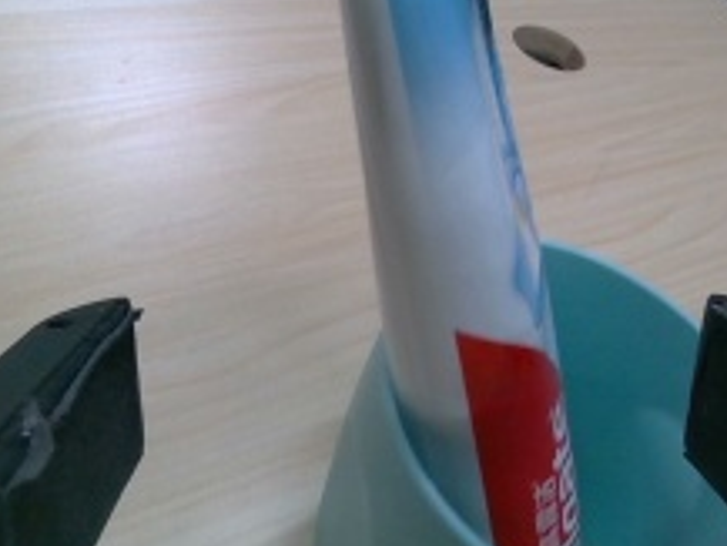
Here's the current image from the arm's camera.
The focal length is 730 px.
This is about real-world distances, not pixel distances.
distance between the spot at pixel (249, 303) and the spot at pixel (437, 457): 15 centimeters
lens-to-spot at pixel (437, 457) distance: 13 centimeters
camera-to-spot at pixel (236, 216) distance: 29 centimeters
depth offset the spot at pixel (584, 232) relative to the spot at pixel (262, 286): 8 centimeters
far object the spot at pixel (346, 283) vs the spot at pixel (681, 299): the spot at pixel (681, 299)
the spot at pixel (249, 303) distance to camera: 27 centimeters
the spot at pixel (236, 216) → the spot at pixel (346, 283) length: 5 centimeters
